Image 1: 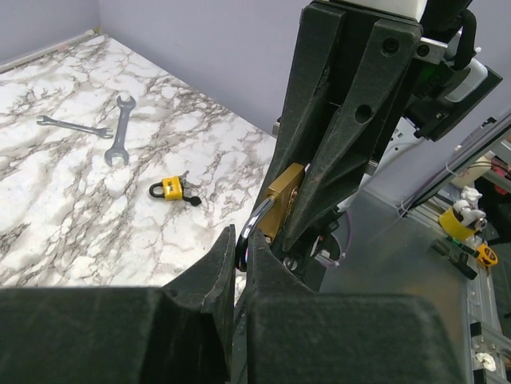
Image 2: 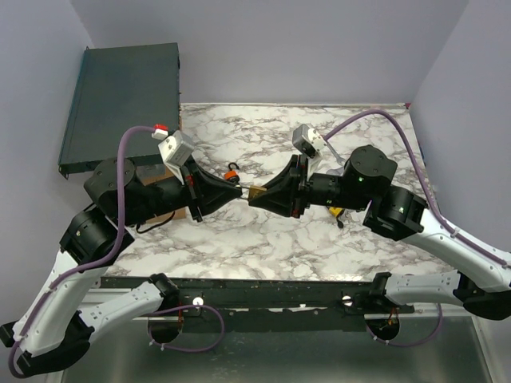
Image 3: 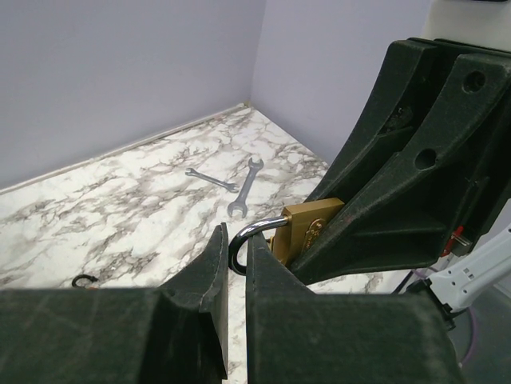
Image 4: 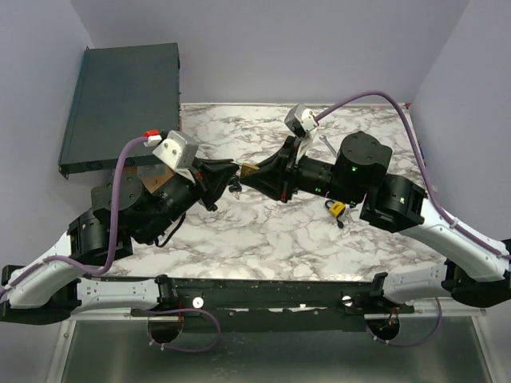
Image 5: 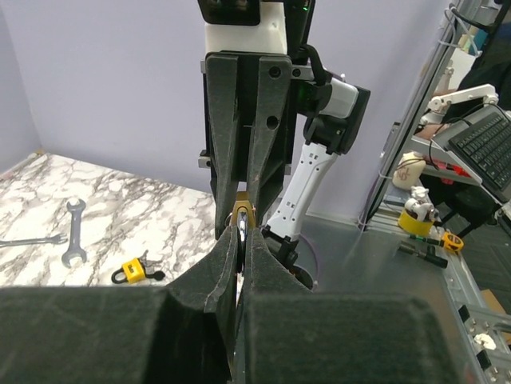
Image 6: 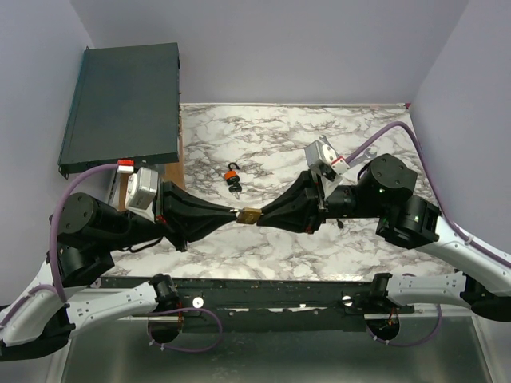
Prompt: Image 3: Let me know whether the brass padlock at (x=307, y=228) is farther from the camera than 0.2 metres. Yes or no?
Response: no

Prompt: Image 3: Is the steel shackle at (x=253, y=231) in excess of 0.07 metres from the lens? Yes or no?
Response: yes

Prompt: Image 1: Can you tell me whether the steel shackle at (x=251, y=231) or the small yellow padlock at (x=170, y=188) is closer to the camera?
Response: Pretty sure it's the steel shackle.

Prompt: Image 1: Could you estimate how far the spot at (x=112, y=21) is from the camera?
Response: About 0.905 metres.

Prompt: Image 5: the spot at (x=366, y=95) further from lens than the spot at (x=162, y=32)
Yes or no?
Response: no

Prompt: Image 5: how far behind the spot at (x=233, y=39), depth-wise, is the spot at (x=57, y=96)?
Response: Estimated 0.678 metres.

